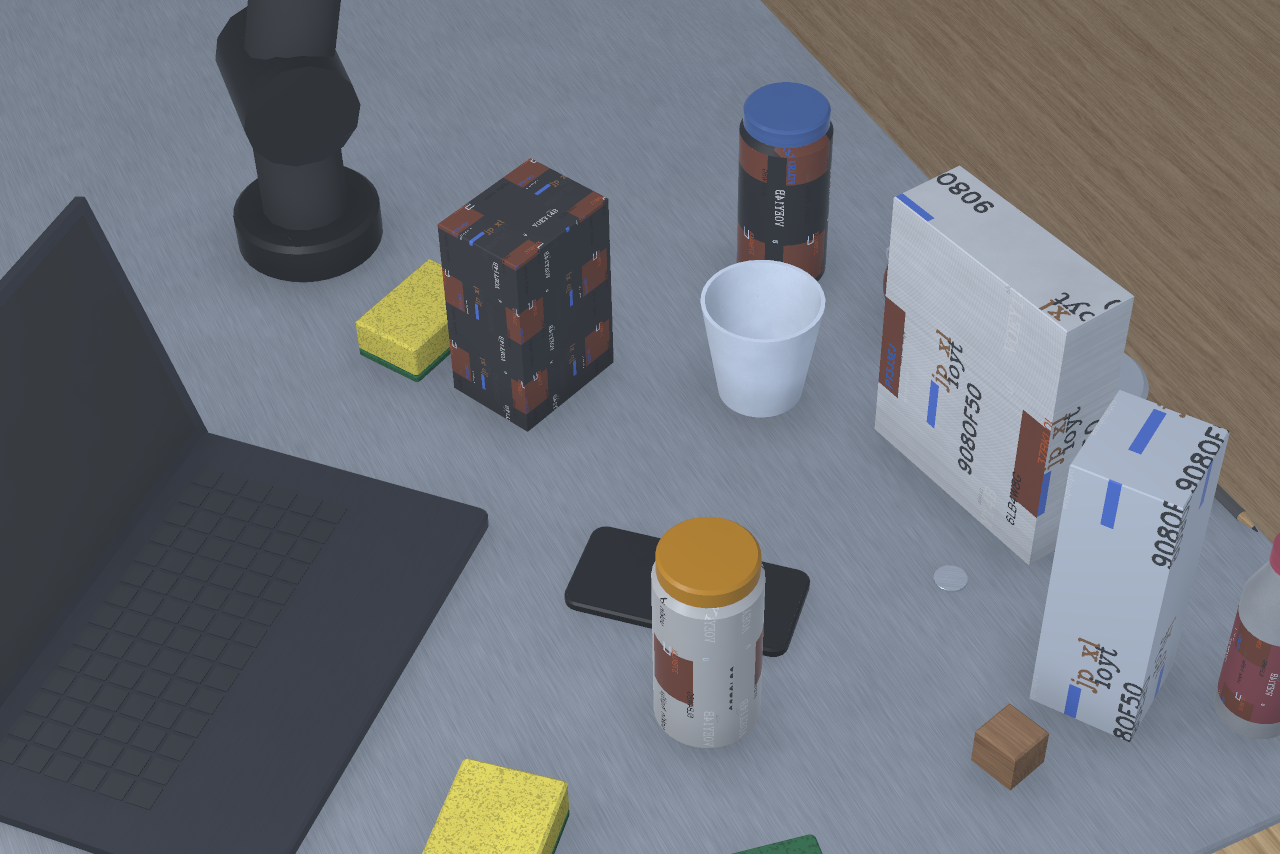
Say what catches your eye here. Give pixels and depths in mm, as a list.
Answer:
- box (1125, 562): 1254 mm

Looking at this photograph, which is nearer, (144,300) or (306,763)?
(306,763)

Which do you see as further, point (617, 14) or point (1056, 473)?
point (617, 14)

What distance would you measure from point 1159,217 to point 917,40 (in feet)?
1.519

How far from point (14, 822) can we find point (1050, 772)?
62.2 centimetres

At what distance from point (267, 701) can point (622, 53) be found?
0.736 meters

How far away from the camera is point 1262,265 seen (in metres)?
2.636

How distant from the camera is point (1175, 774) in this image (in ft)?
4.374

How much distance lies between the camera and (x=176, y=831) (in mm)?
1301

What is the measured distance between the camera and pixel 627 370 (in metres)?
1.595

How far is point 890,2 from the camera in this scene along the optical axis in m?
3.043

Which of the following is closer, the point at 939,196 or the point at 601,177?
the point at 939,196

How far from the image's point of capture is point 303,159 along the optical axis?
159.7 cm

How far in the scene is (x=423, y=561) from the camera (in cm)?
145.0

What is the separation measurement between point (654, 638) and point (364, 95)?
706mm

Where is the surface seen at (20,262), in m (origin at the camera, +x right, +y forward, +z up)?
(-0.386, 1.375, 0.103)

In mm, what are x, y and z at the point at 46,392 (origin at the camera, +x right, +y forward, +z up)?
(-375, 1395, 22)

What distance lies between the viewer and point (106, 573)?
144.7cm
